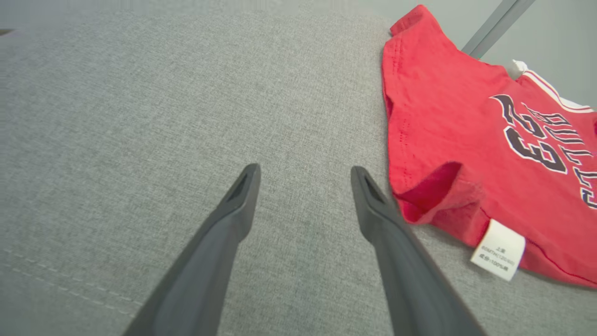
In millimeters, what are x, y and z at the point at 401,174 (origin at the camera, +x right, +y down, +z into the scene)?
(70, 10, 154)

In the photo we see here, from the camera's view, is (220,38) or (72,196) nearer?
(72,196)

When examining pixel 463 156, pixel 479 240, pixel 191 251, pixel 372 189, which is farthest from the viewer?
pixel 463 156

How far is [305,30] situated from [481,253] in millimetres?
237

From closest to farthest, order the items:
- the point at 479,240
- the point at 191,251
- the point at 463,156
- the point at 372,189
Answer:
the point at 191,251, the point at 372,189, the point at 479,240, the point at 463,156

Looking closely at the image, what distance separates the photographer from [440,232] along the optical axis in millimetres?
145

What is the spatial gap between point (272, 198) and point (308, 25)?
200 millimetres

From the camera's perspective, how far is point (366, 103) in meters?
0.189

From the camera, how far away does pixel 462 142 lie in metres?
0.188

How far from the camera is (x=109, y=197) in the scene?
0.355 feet

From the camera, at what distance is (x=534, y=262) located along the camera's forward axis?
145 millimetres

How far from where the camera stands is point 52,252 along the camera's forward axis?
92mm

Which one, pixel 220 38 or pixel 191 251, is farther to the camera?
pixel 220 38

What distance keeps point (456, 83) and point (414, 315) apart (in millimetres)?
269

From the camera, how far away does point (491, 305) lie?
0.131m

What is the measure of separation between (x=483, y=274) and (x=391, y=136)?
4.23 inches

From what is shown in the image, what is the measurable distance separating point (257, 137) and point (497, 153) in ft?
0.675

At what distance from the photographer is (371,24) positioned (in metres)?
0.297

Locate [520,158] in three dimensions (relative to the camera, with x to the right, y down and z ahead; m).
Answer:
(0.203, -0.001, 0.199)

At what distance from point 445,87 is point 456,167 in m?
0.158

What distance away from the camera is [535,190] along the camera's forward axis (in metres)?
0.182

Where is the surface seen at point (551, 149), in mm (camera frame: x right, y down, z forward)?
(266, -11, 225)
